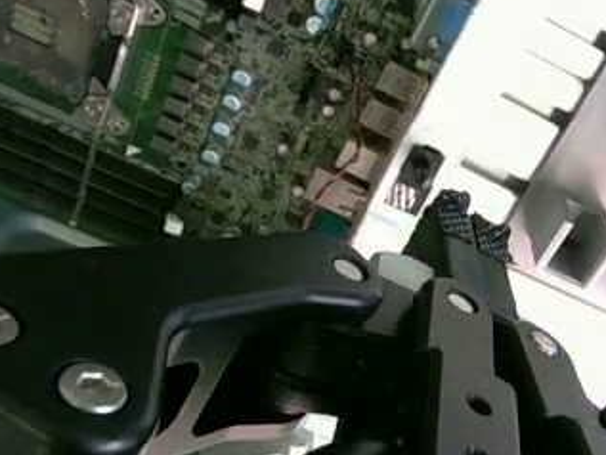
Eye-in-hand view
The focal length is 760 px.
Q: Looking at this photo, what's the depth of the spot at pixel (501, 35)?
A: 18.3 centimeters
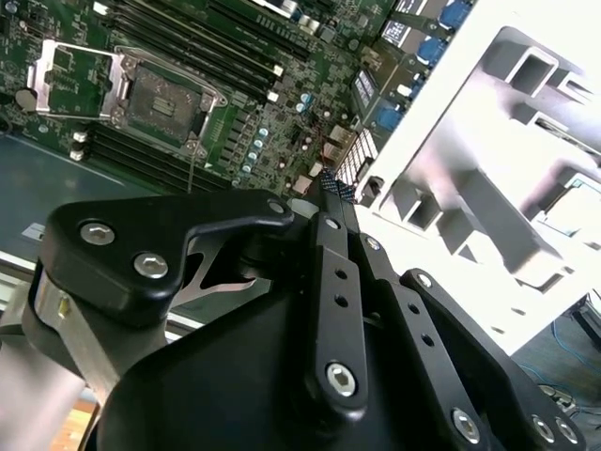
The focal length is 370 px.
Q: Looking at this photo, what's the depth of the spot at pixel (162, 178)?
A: 37.5 centimeters
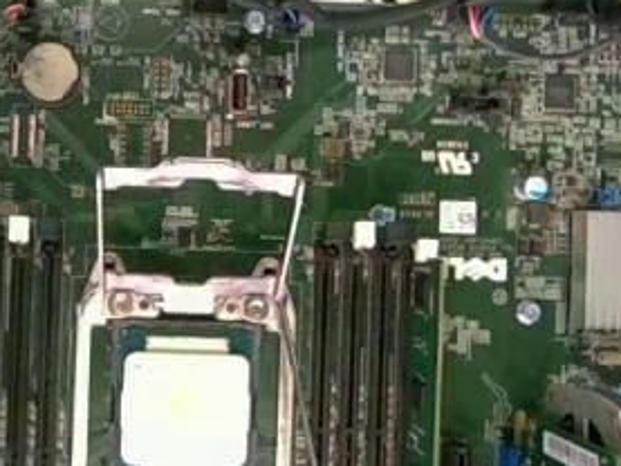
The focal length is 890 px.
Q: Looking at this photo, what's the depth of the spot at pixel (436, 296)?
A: 29.4 centimeters
